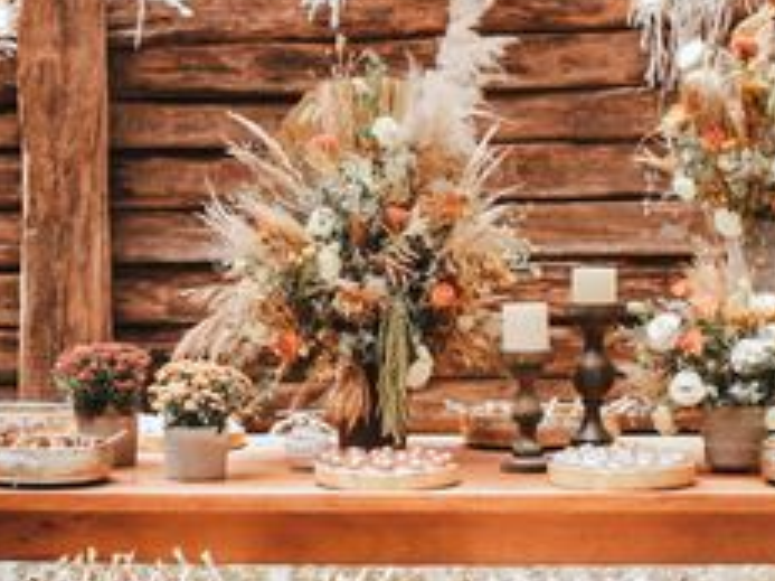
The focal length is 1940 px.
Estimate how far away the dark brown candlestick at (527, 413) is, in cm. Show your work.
Endpoints: (525, 353), (524, 473)
Real span: about 32.6 cm
Span in the image = sqrt((525 - 524)^2 + (473 - 353)^2) = 120 px
Distance from the camera = focal length * real span / span in the image = 1940 * 32.6 / 120 = 527.0 cm
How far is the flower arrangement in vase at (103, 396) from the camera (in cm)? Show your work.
Endpoints: (115, 341), (115, 467)
Real span: about 34.1 cm
Span in the image = 467 - 341 = 126 px
Distance from the camera = focal length * real span / span in the image = 1940 * 34.1 / 126 = 525.0 cm
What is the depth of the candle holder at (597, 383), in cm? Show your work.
Endpoints: (595, 303), (595, 445)
Real span: about 38.3 cm
Span in the image = 445 - 303 = 142 px
Distance from the camera = focal length * real span / span in the image = 1940 * 38.3 / 142 = 523.3 cm
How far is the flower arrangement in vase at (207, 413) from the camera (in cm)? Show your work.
Endpoints: (200, 358), (200, 483)
Real span: about 32.8 cm
Span in the image = 483 - 358 = 125 px
Distance from the camera = focal length * real span / span in the image = 1940 * 32.8 / 125 = 509.1 cm
